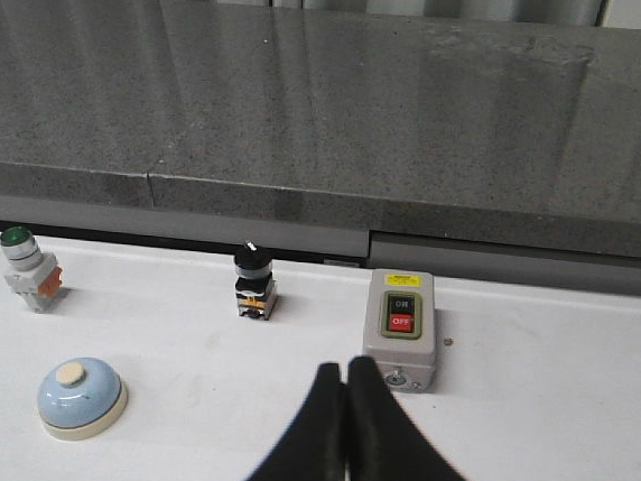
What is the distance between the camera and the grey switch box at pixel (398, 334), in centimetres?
44.6
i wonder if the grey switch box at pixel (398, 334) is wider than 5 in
No.
